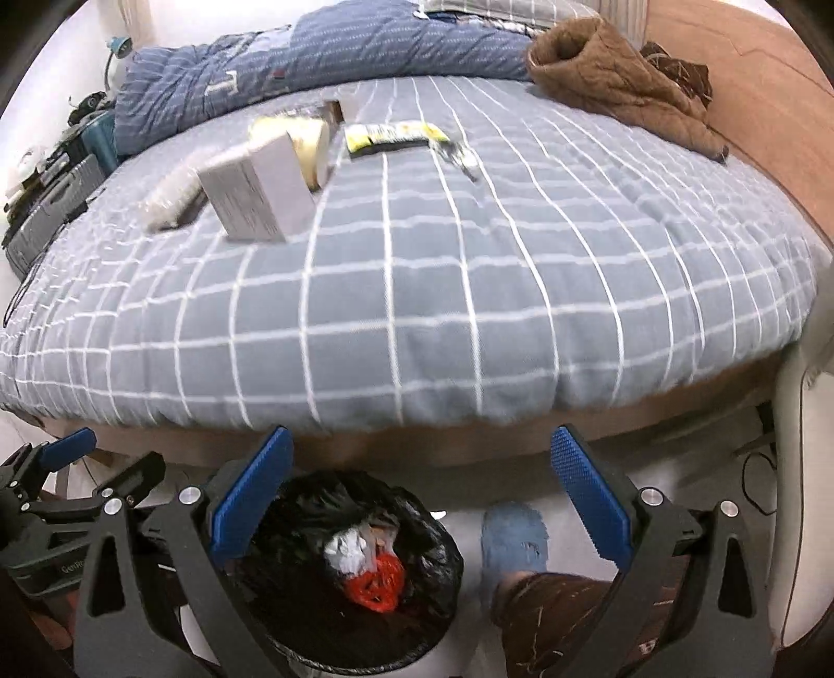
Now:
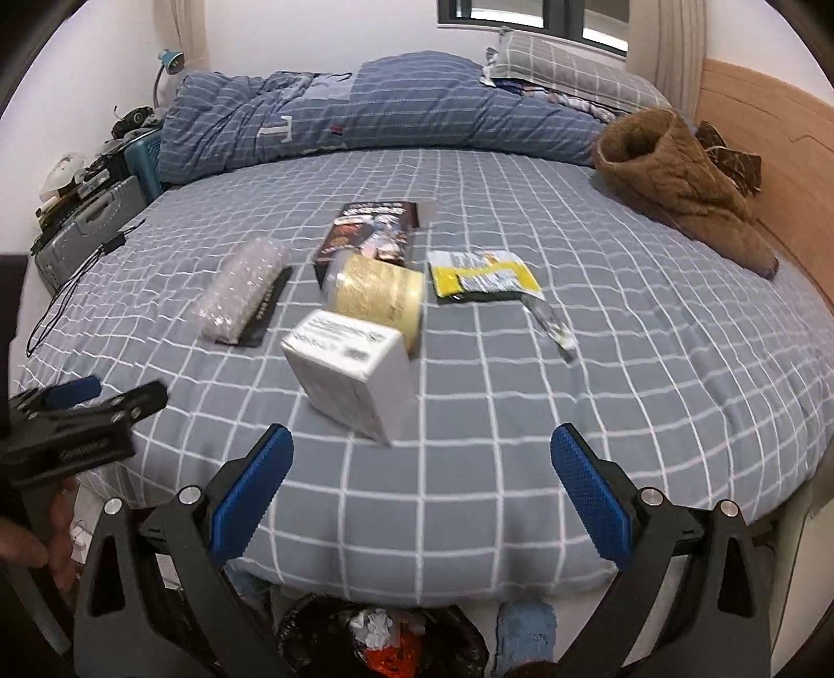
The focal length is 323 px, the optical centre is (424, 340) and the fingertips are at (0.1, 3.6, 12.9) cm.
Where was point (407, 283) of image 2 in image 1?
[310, 125]
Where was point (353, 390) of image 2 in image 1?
[244, 174]
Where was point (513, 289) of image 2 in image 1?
[420, 139]
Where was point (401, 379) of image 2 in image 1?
[290, 166]
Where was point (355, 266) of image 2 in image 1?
[266, 120]
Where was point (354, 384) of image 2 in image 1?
[244, 167]
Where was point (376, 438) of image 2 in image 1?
[272, 234]
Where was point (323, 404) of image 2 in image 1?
[235, 226]
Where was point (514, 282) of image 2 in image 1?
[422, 135]
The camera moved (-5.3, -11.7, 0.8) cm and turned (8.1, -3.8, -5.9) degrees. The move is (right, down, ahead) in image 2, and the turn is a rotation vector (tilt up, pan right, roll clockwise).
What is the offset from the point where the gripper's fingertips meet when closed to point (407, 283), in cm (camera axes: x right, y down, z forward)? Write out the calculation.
Match in image 1: (310, 125)
Lens distortion: too large to triangulate
Estimated depth ≈ 23.8 cm
Right of the camera = (x − centre x) × depth / focal length = (407 − 424) × 23.8 / 323 = -1.3 cm
Down from the camera = (y − centre y) × depth / focal length = (283 − 340) × 23.8 / 323 = -4.2 cm
From the fingertips = (right, down, depth) − fingertips = (-1.3, -4.2, 23.8) − (0.1, 3.6, 12.9) = (-1.4, -7.8, 10.9) cm
Between the fingers? no
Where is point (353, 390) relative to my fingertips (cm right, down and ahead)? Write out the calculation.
Match in image 1: (244, 174)
Lens distortion: too large to triangulate
Estimated depth ≈ 17.4 cm
Right of the camera = (x − centre x) × depth / focal length = (353 − 424) × 17.4 / 323 = -3.8 cm
Down from the camera = (y − centre y) × depth / focal length = (390 − 340) × 17.4 / 323 = 2.7 cm
From the fingertips = (right, down, depth) − fingertips = (-3.8, 2.7, 17.4) − (0.1, 3.6, 12.9) = (-3.9, -0.9, 4.5) cm
Between the fingers? no
